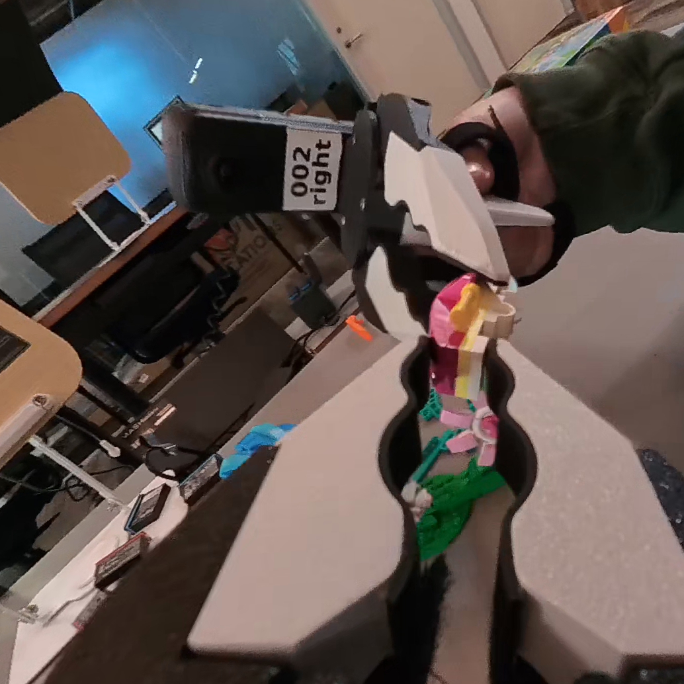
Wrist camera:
how far point (202, 204) from point (458, 665)
Give it in m. Answer: approximately 0.25 m
Estimate the distance between the camera and point (458, 665). Give it in m. Answer: approximately 0.25 m
Please tell me the depth of point (147, 94) as seen from the camera. Give it in m. Answer: approximately 3.93 m
Say the depth of point (202, 204). Give it in m. Answer: approximately 0.26 m
From where this photo was taken, how far away is point (299, 366) (m)? Answer: approximately 0.73 m
Please compute the straight-line distance between point (147, 94) and point (217, 680). Give it in m. Answer: approximately 4.32 m
Along the camera's optical axis, how much farther is point (305, 275) than point (217, 680) (m)? Answer: approximately 0.70 m
